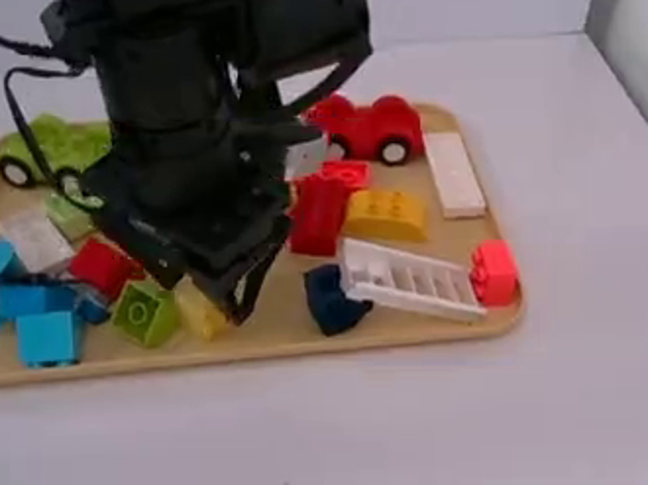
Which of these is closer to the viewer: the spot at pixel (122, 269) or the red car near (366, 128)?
spot at pixel (122, 269)

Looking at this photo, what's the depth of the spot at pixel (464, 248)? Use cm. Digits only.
56.2

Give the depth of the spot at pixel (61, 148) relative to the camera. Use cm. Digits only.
62.0

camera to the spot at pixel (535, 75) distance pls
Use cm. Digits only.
74.9

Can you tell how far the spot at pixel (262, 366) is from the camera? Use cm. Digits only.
48.8

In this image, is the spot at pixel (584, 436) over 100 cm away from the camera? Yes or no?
no

